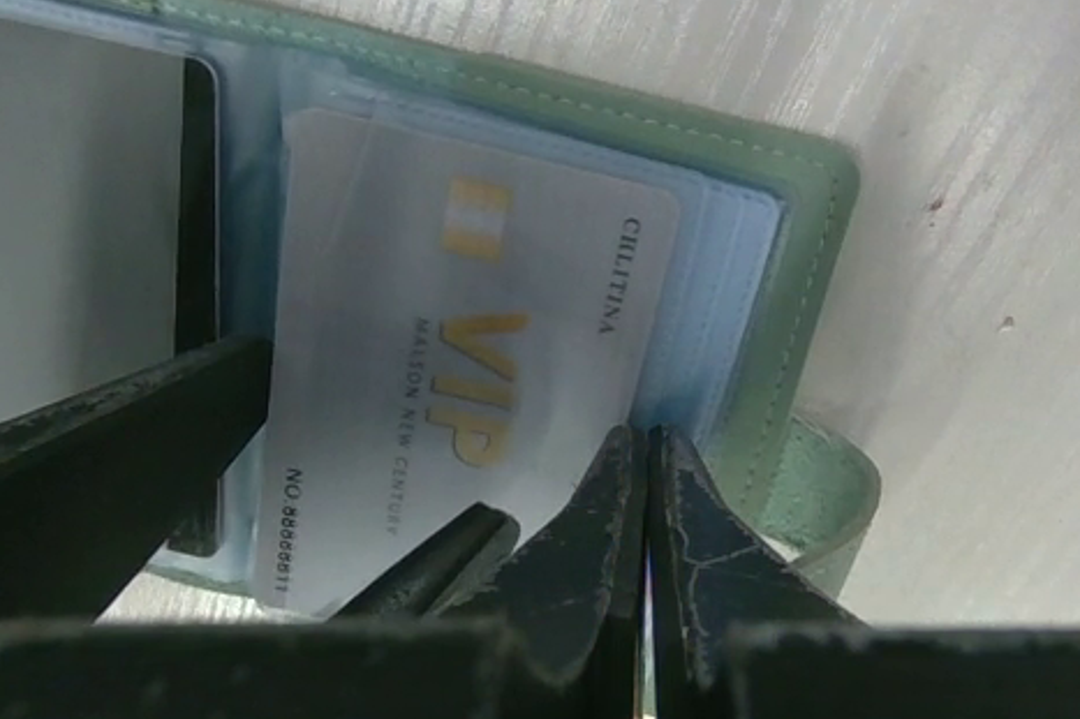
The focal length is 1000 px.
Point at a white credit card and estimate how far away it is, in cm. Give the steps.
Location: (475, 257)
Endpoints: (273, 359), (635, 385)
Apparent size = sqrt((635 - 273)^2 + (385 - 359)^2) = 363 px
Real size ≈ 5.5 cm
Distance = focal length * real size / apparent size = 1000 * 5.5 / 363 = 15.2 cm
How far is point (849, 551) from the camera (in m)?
0.15
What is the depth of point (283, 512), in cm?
16.1
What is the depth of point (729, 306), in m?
0.14
